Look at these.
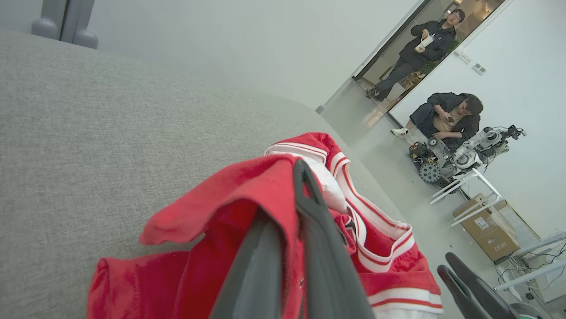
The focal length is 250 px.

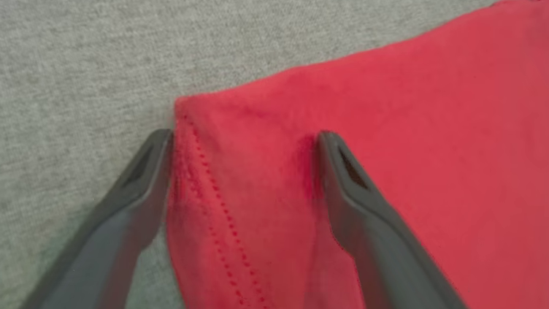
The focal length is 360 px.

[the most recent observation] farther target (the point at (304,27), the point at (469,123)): The point at (469,123).
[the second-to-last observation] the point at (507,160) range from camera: 9.2 feet.
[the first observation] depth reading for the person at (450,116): 9.4 feet.
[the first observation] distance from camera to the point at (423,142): 10.0 feet.
